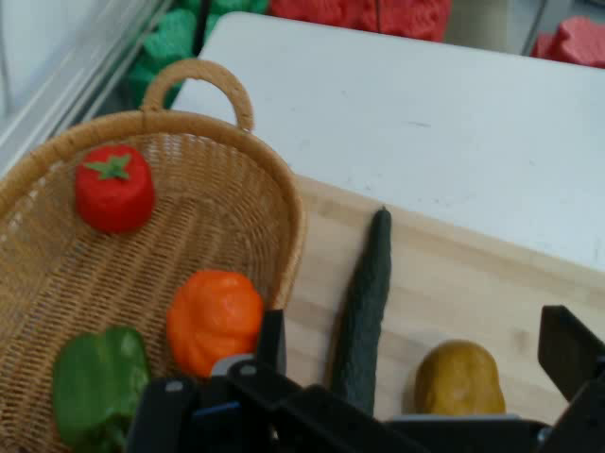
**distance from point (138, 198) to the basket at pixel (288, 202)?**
I'd say 5.1 in.

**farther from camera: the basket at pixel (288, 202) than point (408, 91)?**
no

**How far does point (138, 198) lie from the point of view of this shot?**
Roughly 19.6 in.

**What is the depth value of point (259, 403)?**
Roughly 4.6 in from the viewpoint.

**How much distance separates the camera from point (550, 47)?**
The camera is 41.1 in from point (550, 47).

